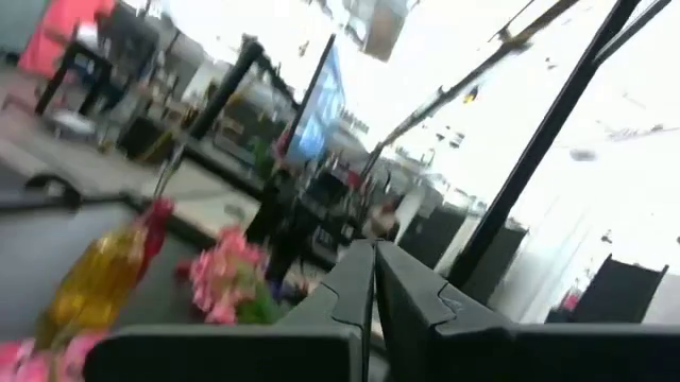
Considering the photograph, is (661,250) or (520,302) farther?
(520,302)

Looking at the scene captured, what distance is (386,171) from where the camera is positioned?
4.956m

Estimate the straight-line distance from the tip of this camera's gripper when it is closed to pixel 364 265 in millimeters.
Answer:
25

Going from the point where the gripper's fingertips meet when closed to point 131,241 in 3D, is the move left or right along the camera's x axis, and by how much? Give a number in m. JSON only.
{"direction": "left", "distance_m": 0.245}

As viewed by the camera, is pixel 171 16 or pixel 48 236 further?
pixel 171 16

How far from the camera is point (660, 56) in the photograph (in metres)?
3.076

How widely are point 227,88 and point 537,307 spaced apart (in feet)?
12.997

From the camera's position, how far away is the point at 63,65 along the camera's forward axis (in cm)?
367.9

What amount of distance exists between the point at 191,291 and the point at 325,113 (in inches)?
35.75

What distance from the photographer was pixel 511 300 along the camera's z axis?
156.26 inches

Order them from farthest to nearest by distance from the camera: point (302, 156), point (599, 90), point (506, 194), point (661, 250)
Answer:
point (599, 90)
point (661, 250)
point (302, 156)
point (506, 194)

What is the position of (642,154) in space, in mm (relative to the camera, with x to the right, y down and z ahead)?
(3185, -426, 3622)

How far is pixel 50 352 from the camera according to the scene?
0.315m

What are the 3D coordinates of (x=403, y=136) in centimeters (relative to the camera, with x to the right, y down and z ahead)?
(85.4, -82.5, 489.6)

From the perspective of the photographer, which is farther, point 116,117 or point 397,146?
point 397,146

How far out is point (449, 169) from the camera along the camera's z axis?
187.64 inches

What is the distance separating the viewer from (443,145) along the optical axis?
4798 mm

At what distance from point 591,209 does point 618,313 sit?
1844 millimetres

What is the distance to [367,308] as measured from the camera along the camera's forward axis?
0.211 feet

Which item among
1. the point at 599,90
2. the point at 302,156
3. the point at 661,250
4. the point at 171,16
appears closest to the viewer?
the point at 302,156

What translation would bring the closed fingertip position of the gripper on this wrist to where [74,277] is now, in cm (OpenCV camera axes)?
(-29.1, 6.8, 24.7)

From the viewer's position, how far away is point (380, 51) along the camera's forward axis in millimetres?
4509

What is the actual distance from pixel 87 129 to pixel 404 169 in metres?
3.876

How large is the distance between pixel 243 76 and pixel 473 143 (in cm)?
401.2

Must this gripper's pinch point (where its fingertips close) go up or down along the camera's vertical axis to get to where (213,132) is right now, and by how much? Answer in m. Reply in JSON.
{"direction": "up", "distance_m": 0.232}

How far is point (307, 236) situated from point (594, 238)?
13.229ft

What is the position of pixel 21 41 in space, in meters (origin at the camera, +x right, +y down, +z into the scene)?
(-3.525, -1.674, 3.747)
